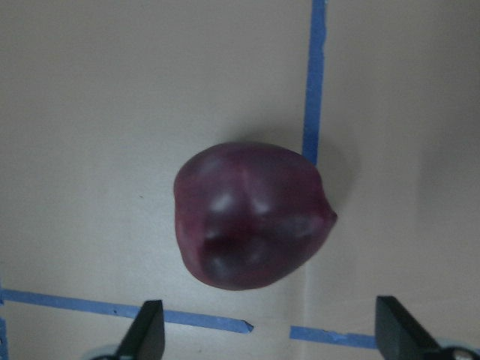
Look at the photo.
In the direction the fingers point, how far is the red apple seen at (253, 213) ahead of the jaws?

For the fingertips to be even with the red apple seen at (253, 213), the arm must advance 1.1 cm.

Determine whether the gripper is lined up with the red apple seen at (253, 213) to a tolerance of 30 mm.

No

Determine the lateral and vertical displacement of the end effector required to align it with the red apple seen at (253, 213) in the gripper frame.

The in-plane displacement from the gripper axis to the red apple seen at (253, 213) amounts to 0.6 cm to the left and 4.2 cm up.

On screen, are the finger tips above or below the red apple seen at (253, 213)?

The finger tips appear below the red apple seen at (253, 213) in the shot.

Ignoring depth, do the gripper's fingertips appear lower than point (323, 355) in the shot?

No.

